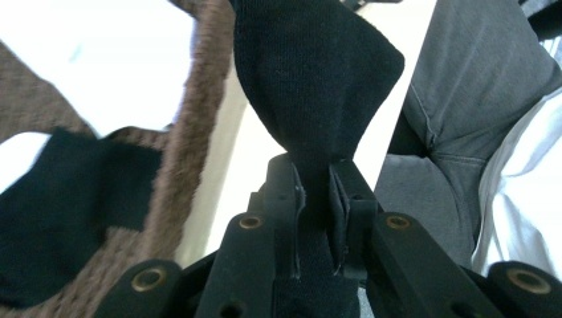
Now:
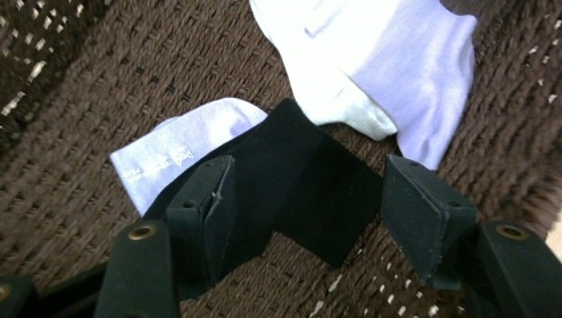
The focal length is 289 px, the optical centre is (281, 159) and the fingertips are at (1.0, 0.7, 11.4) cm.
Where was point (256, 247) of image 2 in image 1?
[91, 244]
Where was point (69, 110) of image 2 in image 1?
out of view
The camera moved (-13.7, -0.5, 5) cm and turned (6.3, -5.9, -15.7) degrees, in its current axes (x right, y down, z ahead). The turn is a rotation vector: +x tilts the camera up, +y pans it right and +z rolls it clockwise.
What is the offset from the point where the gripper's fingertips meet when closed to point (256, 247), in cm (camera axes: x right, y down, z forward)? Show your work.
In image 1: (91, 244)
Lens distortion: small
With the camera's turn undone = (91, 244) rotated by (-6.3, 5.9, 15.7) degrees = (107, 223)
Disparity in x = 107 − 256 = -149 px
Pixels from centre = 107 − 281 = -174 px
Depth = (focal length × move right − pixels from centre × move ahead) ÷ disparity = (289 × (-13.7) − (-174) × 5) ÷ (-149) = (-3959.3 − (-870)) ÷ (-149) = -3089.3 ÷ (-149) = 20.7 cm
Right of the camera = (x − centre x) × depth ÷ focal length = (256 − 281) × 20.7 ÷ 289 = -1.8 cm
Down from the camera = (y − centre y) × depth ÷ focal length = (247 − 159) × 20.7 ÷ 289 = 6.3 cm
From the fingertips = (right, down, depth) − fingertips = (-1.8, 6.3, 20.7) − (1.0, 0.7, 11.4) = (-2.8, 5.6, 9.3) cm
Between the fingers? no
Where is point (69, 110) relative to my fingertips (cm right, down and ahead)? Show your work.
In image 1: out of view, so can't triangulate
Estimated depth ≈ 20.0 cm
Right of the camera = (x − centre x) × depth ÷ focal length = (69 − 281) × 20.0 ÷ 289 = -14.7 cm
Down from the camera = (y − centre y) × depth ÷ focal length = (110 − 159) × 20.0 ÷ 289 = -3.4 cm
From the fingertips = (right, down, depth) − fingertips = (-14.7, -3.4, 20.0) − (1.0, 0.7, 11.4) = (-15.7, -4.1, 8.6) cm
Between the fingers? no
